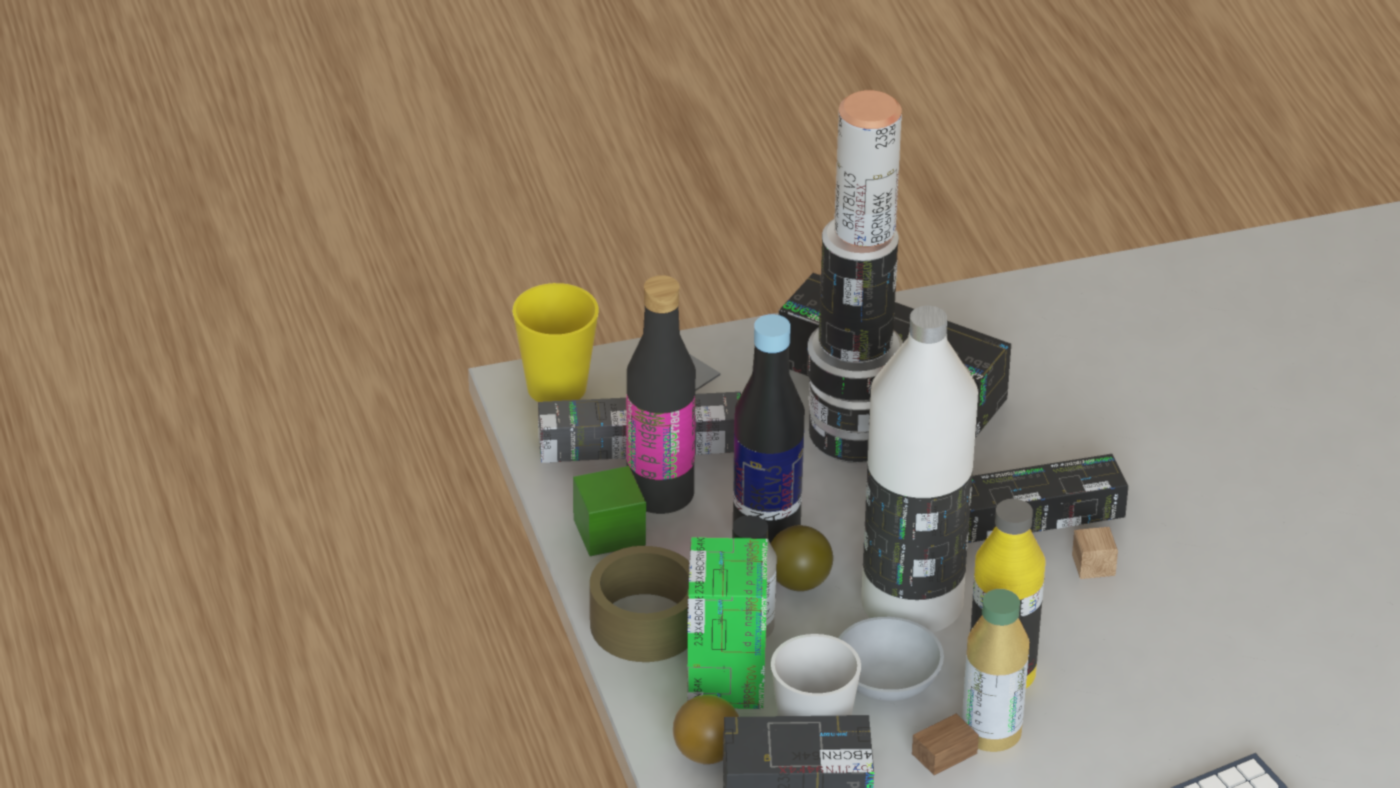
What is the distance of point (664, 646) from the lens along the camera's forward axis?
3.488 m

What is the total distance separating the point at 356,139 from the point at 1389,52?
1459 millimetres

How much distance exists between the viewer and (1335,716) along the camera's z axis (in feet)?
11.330

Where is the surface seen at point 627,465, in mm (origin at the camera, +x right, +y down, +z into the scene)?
(-64, 63, 3635)

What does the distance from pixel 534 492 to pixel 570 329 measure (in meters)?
0.181

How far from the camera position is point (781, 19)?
231.76 inches

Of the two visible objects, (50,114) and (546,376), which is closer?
(546,376)

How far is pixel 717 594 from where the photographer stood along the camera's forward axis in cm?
337.2

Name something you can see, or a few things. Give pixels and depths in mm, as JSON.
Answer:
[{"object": "cup", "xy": [815, 676], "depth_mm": 3404}, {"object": "bottle", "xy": [996, 673], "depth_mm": 3360}]

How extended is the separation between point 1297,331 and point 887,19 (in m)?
2.116

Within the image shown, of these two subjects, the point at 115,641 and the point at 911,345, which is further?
the point at 115,641

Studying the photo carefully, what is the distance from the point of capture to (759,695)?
3442mm

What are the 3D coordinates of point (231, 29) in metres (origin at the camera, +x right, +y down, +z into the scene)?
(-0.662, -0.515, 5.854)

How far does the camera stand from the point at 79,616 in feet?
16.121

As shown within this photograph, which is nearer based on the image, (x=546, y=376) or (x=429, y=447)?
(x=546, y=376)

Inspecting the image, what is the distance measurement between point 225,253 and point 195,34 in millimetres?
511

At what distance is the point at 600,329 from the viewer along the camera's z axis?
17.525ft

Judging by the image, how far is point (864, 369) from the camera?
143.01 inches
